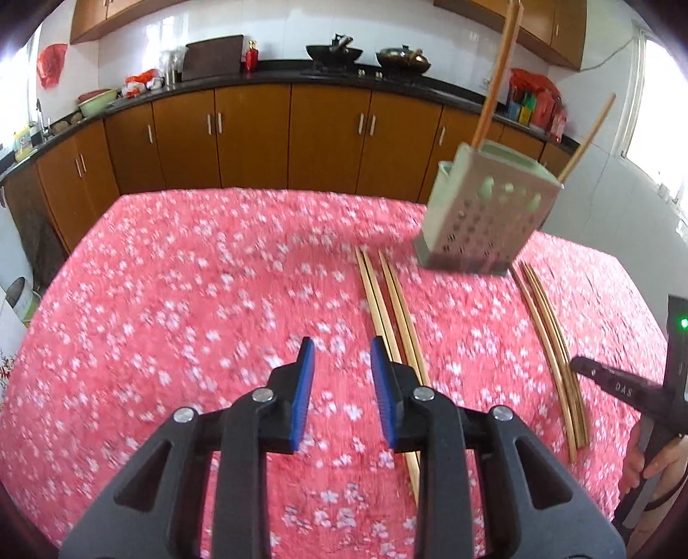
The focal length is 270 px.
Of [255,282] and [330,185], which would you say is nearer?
[255,282]

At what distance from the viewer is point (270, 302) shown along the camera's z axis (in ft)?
0.747

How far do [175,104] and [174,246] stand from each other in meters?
1.249

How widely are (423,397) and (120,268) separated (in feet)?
1.068

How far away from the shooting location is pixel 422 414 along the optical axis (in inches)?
2.77

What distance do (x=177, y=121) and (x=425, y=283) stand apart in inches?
56.53

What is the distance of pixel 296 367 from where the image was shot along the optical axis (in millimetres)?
94

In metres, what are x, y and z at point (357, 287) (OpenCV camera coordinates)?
(0.014, 0.007, 0.253)

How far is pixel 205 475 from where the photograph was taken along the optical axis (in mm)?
52

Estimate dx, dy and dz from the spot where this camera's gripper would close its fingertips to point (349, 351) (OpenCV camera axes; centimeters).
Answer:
(0.6, 2.1, 7.5)

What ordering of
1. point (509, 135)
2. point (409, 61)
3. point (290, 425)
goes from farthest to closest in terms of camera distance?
point (509, 135), point (409, 61), point (290, 425)

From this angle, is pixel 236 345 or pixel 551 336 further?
pixel 551 336

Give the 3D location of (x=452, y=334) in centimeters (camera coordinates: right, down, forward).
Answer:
(10.1, 4.9, 22.7)

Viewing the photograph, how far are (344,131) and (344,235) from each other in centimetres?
110.4

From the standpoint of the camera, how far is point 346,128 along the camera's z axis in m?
1.156

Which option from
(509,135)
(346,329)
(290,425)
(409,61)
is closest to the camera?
(290,425)

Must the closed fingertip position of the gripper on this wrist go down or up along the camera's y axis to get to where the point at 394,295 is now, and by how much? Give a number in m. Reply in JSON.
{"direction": "up", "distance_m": 0.021}

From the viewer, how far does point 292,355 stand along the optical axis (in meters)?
0.195

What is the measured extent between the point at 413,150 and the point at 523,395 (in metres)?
1.363

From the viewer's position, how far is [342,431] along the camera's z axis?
0.159 metres

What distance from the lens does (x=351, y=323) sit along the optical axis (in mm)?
223

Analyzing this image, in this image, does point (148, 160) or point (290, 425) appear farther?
point (148, 160)

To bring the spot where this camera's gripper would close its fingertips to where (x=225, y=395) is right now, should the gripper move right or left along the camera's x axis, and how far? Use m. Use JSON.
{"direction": "left", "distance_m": 0.084}

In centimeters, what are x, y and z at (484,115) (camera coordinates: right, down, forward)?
(10.4, -12.2, 14.6)

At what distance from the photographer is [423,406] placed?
7.1cm

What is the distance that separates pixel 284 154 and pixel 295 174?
0.131 meters

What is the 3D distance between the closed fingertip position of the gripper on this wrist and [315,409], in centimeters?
6.9
